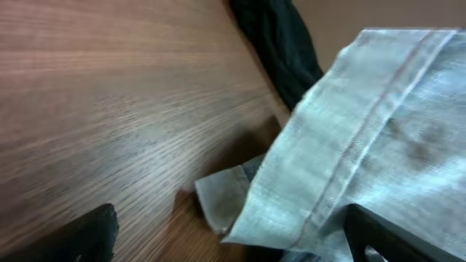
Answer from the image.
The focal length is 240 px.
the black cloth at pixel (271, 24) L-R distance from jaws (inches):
2.2 right
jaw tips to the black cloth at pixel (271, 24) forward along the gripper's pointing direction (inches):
12.1
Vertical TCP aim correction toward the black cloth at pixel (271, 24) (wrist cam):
up
